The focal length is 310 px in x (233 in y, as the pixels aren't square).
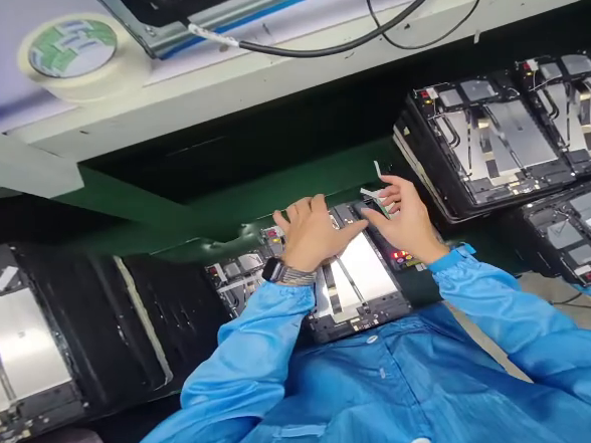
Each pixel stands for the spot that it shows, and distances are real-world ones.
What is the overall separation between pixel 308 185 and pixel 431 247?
0.478 metres

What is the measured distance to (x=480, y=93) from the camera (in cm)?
42.7

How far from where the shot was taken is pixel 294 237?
41.7 cm

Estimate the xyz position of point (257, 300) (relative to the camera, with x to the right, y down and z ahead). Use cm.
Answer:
(-4.2, 12.1, 36.7)

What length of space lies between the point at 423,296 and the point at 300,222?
12.63 inches

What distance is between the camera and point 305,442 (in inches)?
8.86

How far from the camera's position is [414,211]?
0.394m

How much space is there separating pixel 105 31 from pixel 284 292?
0.366 m

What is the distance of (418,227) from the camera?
1.283 feet

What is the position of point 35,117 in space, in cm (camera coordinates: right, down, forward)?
(-23.5, -12.6, 34.7)

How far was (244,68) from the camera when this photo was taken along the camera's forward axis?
317 mm

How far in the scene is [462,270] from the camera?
0.358 meters

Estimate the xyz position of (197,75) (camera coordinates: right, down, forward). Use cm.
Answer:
(-8.8, -18.0, 32.9)

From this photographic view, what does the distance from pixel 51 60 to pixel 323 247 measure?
34.9cm

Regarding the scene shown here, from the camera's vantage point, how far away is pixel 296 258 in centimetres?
38.7

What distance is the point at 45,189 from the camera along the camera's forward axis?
36.6 cm
